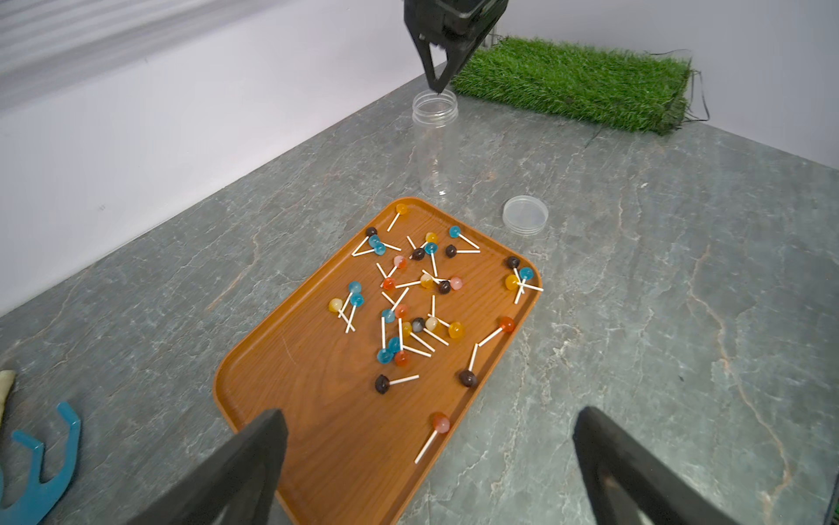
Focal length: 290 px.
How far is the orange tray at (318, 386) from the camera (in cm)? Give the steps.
Real span ≈ 22.6 cm
Edge pixels: (278, 306), (460, 422)
Span in pixels = √((460 − 278)² + (422 − 306)²) = 216 px
Depth = focal length × real span ÷ span in pixels = 290 × 22.6 ÷ 216 = 30.3 cm
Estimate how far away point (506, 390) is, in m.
0.273
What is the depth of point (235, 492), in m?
0.070
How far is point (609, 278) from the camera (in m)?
0.327
